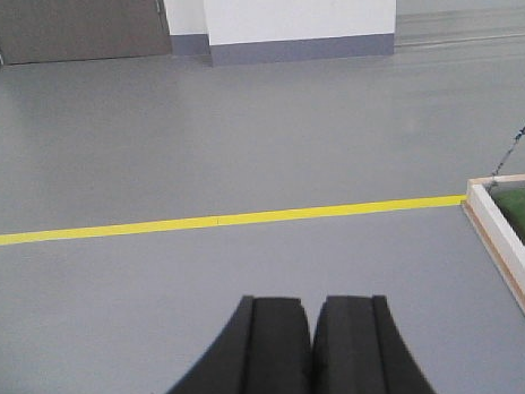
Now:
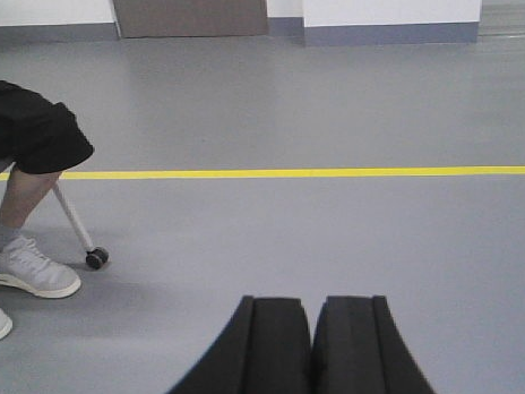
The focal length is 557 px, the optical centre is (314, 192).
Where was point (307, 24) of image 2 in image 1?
[212, 42]
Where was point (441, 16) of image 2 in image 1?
[355, 28]
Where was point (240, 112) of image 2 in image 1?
[137, 149]
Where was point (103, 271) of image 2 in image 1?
out of view
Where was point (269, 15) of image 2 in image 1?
[172, 32]
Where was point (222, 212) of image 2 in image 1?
[110, 281]
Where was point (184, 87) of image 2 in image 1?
[74, 122]
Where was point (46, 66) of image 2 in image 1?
out of view
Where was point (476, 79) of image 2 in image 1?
[395, 96]
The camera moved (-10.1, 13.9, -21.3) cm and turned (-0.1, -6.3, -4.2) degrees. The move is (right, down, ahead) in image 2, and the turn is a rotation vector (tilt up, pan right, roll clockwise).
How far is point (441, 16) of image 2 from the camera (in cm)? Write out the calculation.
Same point in image 1: (355, 28)
Lens distortion: small
Corrected for the turn = (355, 28) rotated by (0.1, 6.3, 4.2) degrees = (430, 30)
Shift in y = 30 - 16 = 14 px
Pixels from centre = 30 - 192 = -162 px
Depth = (focal length · move down - pixels from centre · move ahead) / shift = (557 · 13.9 - (-162) · (-21.3)) / 14 = (7742.3 - 3450.6) / 14 = 4291.7 / 14 = 306.6 cm
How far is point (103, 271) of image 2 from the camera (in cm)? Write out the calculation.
Same point in image 1: out of view, so can't triangulate
Depth by eye ≈ 155.2 cm
